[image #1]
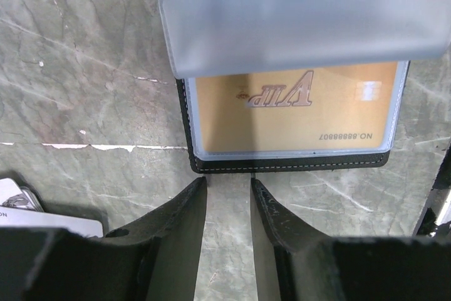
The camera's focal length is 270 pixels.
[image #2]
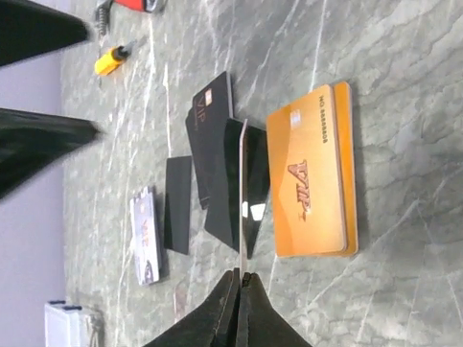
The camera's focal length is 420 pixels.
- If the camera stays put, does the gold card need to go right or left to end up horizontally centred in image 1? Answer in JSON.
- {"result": "left"}
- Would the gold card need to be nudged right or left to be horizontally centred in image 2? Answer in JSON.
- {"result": "left"}
